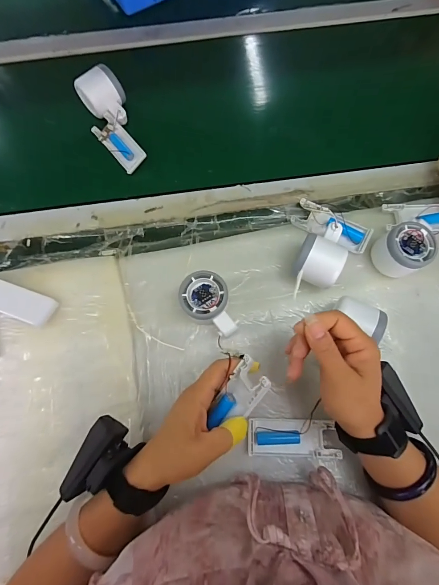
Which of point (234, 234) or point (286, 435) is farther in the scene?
point (234, 234)

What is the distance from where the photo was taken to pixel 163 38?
21.24 inches

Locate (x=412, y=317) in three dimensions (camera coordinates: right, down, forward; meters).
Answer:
(0.252, 0.030, 0.394)

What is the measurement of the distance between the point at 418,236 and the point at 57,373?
18.57 inches

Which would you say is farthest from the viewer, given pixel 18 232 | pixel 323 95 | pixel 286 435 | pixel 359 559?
pixel 323 95

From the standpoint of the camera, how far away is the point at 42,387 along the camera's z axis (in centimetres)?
38.4

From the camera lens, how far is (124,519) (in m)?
0.31

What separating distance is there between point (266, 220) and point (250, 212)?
0.085 feet

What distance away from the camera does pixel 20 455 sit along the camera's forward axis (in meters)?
0.37

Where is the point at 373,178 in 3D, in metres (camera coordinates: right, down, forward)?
(0.226, -0.169, 0.435)

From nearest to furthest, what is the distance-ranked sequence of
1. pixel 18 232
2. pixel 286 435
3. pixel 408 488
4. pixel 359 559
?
pixel 359 559, pixel 408 488, pixel 286 435, pixel 18 232

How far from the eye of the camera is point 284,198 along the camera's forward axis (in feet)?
1.43

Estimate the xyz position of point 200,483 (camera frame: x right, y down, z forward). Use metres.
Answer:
(-0.021, 0.218, 0.363)

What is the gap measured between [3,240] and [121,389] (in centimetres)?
27.5

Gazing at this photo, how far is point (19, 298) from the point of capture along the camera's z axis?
1.288 feet

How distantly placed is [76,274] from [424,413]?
0.48 m

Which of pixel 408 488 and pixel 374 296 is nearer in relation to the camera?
pixel 408 488

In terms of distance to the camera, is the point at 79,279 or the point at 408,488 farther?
the point at 79,279

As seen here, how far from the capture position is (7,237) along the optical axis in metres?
0.44

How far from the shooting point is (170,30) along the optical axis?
1.746ft

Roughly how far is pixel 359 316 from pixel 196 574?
271 millimetres

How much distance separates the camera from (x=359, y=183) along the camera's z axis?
43.4 centimetres

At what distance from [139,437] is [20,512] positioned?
5.98 inches
